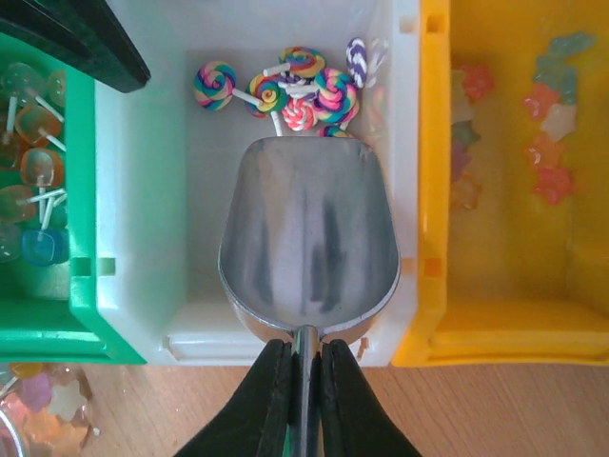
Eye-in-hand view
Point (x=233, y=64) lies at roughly 21.1 centimetres from the camera.
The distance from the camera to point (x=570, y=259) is 21.3 centimetres.
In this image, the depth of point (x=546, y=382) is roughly 21.7 centimetres.
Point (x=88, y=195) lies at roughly 13.7 centimetres from the camera.
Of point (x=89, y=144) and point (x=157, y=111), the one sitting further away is point (x=157, y=111).
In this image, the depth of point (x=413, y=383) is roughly 21.8 centimetres.
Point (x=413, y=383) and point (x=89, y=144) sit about 20.5 centimetres from each other.
